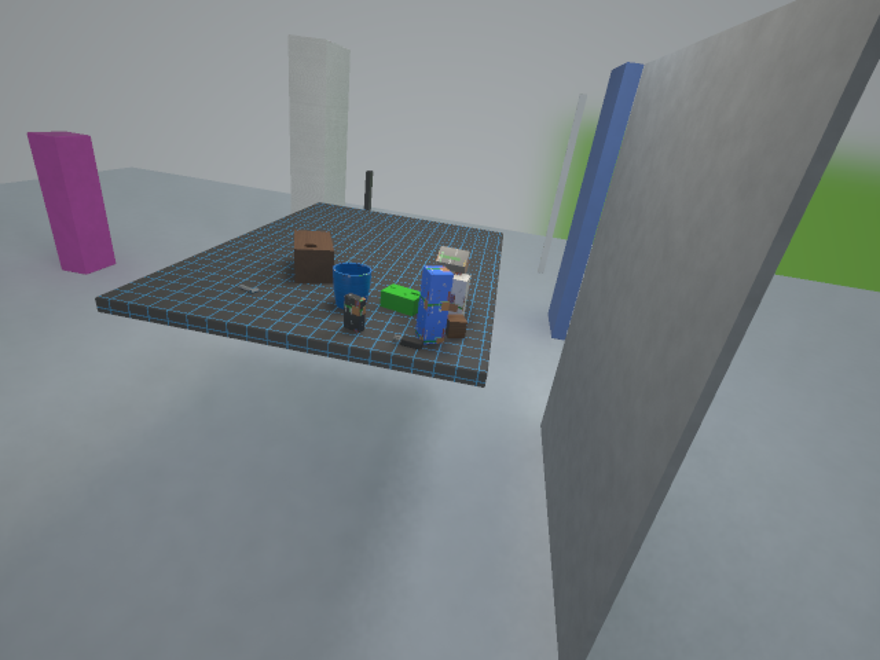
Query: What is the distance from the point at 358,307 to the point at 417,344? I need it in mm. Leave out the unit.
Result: 121
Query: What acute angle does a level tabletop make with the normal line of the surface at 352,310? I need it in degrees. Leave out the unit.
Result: 0
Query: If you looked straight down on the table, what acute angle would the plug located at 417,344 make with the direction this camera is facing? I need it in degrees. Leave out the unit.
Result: 78
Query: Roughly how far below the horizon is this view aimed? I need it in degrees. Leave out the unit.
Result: 26
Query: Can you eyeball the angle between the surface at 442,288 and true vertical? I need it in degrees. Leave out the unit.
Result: 0
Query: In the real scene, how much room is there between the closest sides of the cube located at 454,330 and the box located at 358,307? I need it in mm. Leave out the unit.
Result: 149
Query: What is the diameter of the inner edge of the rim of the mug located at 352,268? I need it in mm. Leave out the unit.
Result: 68
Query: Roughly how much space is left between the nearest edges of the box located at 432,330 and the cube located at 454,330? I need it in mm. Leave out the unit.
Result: 15
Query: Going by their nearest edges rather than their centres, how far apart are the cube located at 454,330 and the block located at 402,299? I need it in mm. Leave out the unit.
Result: 75
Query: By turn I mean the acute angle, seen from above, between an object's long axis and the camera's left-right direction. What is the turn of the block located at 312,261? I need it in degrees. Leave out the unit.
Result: 74
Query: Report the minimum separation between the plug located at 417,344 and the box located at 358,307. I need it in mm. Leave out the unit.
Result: 62
